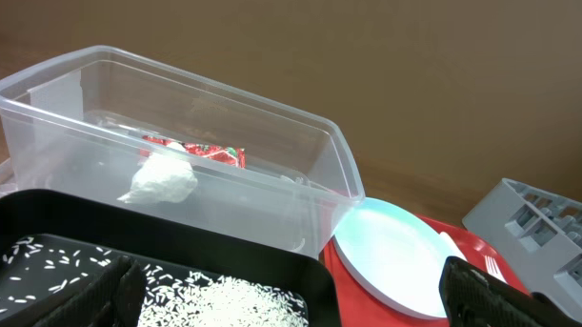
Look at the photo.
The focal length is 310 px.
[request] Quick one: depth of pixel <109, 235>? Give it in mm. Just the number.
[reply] 260
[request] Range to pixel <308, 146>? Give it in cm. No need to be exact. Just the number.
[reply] 44
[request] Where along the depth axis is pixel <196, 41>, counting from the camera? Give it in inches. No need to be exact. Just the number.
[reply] 21
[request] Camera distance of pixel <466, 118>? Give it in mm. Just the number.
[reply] 621
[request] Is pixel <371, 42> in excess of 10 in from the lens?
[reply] Yes.
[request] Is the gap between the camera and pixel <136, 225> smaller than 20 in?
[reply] Yes.
